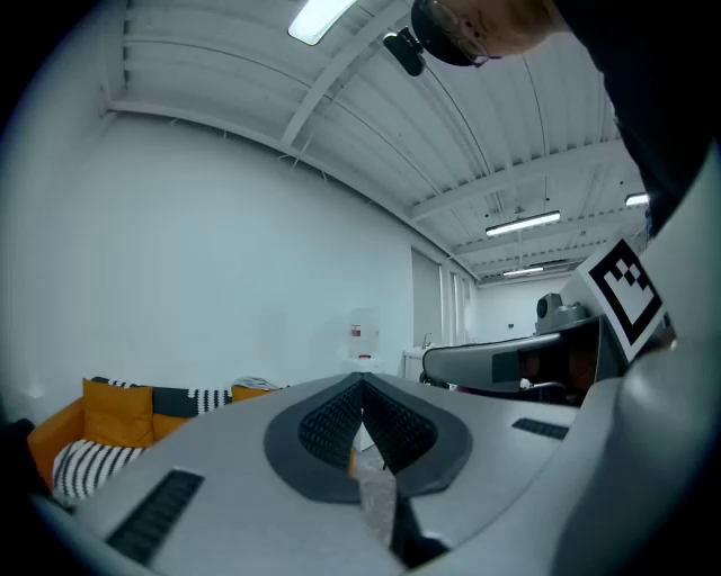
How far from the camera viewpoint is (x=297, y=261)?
137.6 cm

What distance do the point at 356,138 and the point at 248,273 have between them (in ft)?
5.173

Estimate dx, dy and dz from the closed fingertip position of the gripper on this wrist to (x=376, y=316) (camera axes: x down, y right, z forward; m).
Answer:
(0.195, 0.128, 1.381)

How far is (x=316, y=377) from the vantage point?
4.348ft

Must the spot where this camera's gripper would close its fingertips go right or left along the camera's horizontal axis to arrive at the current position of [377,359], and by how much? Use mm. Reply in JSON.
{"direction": "right", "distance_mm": 138}

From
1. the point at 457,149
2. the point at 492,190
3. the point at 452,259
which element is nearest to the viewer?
the point at 457,149

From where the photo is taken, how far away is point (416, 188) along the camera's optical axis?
78.54 inches

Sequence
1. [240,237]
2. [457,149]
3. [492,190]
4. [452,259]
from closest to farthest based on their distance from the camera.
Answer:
[240,237] → [457,149] → [492,190] → [452,259]

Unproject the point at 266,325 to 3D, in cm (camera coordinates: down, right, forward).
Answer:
(27.1, -69.5, 113.9)

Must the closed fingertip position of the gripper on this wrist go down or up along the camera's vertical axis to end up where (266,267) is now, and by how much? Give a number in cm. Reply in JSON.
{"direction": "up", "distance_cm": 21.9}

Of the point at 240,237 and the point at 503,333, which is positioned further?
the point at 503,333

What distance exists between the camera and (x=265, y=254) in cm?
119.9

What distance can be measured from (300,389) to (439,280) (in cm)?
403.6

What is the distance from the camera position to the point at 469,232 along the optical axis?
9.689ft

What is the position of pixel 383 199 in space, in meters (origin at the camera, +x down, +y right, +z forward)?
(-1.137, 0.281, 2.010)

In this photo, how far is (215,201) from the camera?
3.153ft

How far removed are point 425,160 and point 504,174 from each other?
3.192 ft

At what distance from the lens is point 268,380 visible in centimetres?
102.2

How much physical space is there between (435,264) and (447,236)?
0.683 metres

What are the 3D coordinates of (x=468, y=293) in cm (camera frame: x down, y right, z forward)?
(12.6, 312.8, 452.5)

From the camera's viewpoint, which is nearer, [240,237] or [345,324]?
[240,237]

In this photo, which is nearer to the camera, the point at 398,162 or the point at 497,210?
the point at 398,162

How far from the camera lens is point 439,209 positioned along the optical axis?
6.886 feet

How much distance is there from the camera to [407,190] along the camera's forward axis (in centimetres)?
205.8

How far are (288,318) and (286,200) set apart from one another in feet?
3.426

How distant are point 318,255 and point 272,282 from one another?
489mm

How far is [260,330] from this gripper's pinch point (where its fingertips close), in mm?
1263
